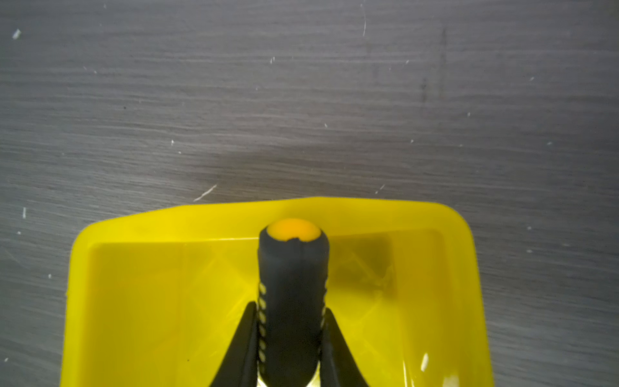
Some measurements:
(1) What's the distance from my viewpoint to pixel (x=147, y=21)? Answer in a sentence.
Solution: Pixel (x=147, y=21) lies at roughly 8.5 inches from the camera.
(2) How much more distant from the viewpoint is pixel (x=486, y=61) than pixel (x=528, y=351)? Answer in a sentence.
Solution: Pixel (x=486, y=61) is more remote from the camera than pixel (x=528, y=351) by 1.0 inches.
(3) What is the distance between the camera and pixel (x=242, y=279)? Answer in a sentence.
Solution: Pixel (x=242, y=279) is at a depth of 6.4 inches.
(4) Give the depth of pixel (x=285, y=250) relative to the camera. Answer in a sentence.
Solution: The camera sees pixel (x=285, y=250) at a depth of 2.7 inches.
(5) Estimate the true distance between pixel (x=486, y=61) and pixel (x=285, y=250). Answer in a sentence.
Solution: From pixel (x=486, y=61) to pixel (x=285, y=250) it is 7.6 inches.
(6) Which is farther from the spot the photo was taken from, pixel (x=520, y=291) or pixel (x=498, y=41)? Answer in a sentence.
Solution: Between pixel (x=520, y=291) and pixel (x=498, y=41), the more distant from the lens is pixel (x=498, y=41).
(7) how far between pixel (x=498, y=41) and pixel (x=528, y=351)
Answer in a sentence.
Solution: The estimated distance from pixel (x=528, y=351) to pixel (x=498, y=41) is 7.6 inches.
